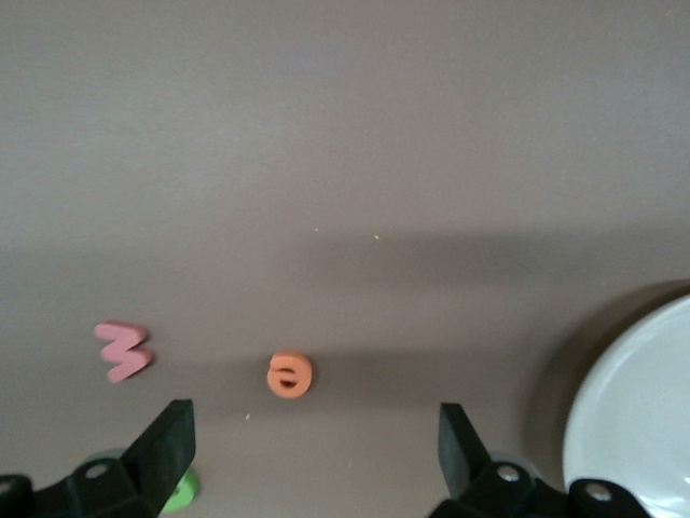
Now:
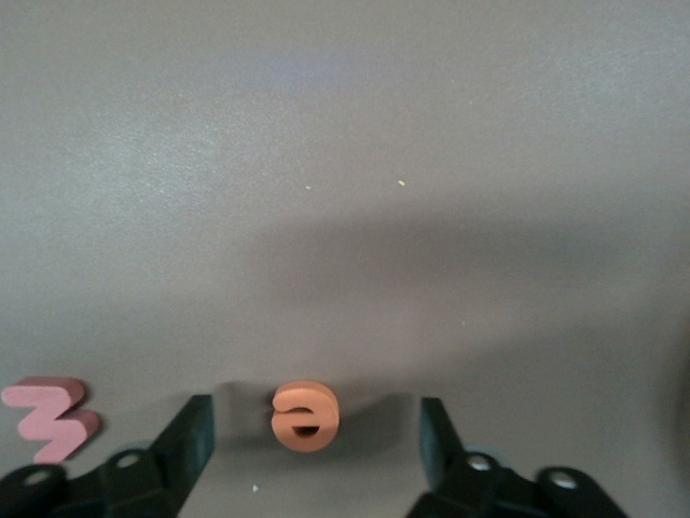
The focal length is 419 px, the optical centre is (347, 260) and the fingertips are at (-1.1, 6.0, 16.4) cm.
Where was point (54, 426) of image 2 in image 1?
[124, 355]
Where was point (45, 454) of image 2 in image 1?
[115, 372]
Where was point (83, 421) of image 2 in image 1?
[144, 354]
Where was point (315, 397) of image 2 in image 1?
[298, 363]
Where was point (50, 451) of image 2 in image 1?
[118, 370]
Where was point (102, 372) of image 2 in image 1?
[161, 324]
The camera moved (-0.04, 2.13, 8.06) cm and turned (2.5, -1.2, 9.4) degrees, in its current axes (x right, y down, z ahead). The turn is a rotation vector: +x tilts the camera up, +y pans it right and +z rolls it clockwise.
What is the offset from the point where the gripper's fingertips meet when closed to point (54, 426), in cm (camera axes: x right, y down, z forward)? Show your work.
In image 1: (124, 355)
Lens distortion: small
With the camera's turn undone = (124, 355) rotated by (-2.5, 1.2, -9.4) degrees = (152, 408)
Shift in x = 152 - 54 = 98 px
Pixels from centre = 152 - 347 = -195 px
Depth = (focal length * move right - pixels from centre * move ahead) / shift = (419 * (-0.04) - (-195) * 8.06) / 98 = (-16.76 - (-1571.7)) / 98 = 1554.94 / 98 = 15.9 cm
Right of the camera ≈ -11.3 cm
Down from the camera ≈ 6.4 cm
Offset = (right, down, depth) - fingertips = (-11.3, 6.4, 15.9) - (-1.1, 6.0, 16.4) = (-10.2, 0.4, -0.5) cm
If I closed now, would that point be between the fingertips? no
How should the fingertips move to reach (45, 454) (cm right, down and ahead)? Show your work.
In image 1: (115, 372)
Lens distortion: small
With the camera's turn undone = (115, 372) rotated by (-2.5, 1.2, -9.4) degrees = (146, 426)
Shift in x = 146 - 45 = 101 px
Pixels from centre = 146 - 347 = -201 px
Depth = (focal length * move right - pixels from centre * move ahead) / shift = (419 * (-0.04) - (-201) * 8.06) / 101 = (-16.76 - (-1620.06)) / 101 = 1603.3 / 101 = 15.9 cm
Right of the camera = (x - centre x) * depth / focal length = (45 - 347) * 15.9 / 419 = -11.5 cm
Down from the camera = (y - centre y) * depth / focal length = (454 - 260) * 15.9 / 419 = 7.4 cm
Offset = (right, down, depth) - fingertips = (-11.5, 7.4, 15.9) - (-1.1, 6.0, 16.4) = (-10.4, 1.4, -0.5) cm
If I closed now, would that point be between the fingertips? no
